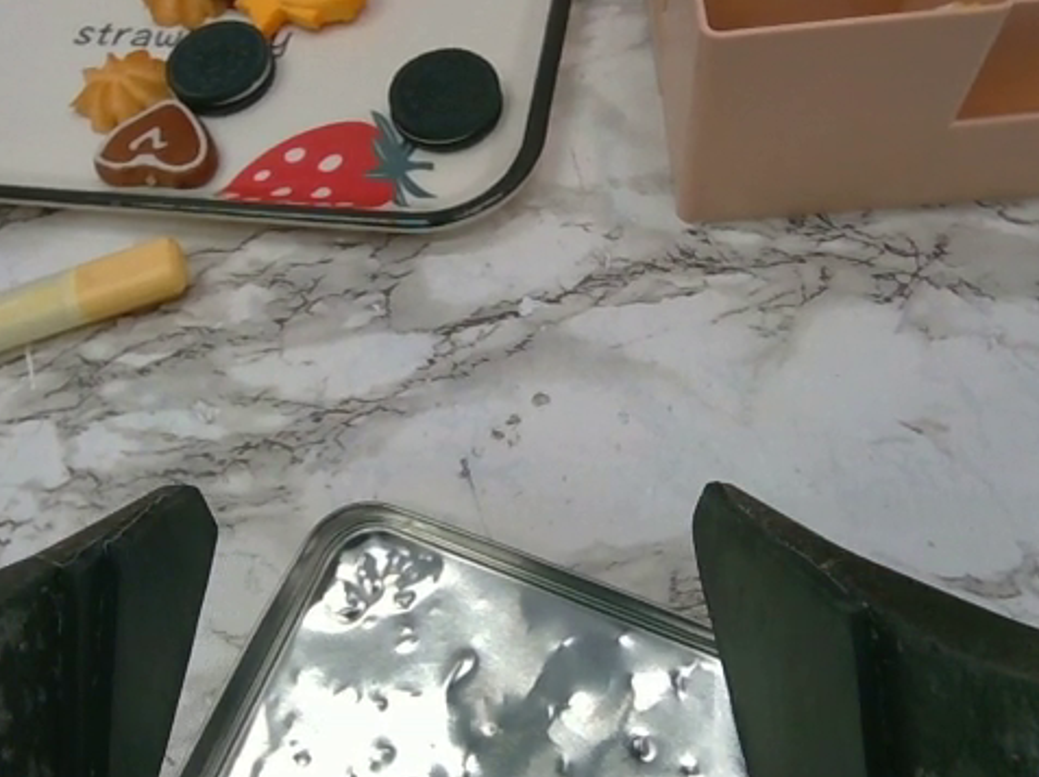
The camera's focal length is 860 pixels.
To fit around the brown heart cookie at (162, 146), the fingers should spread 0.046m.
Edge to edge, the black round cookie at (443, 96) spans 0.045m.
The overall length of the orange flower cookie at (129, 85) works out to 0.044m.
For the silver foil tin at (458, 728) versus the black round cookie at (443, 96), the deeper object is the black round cookie.
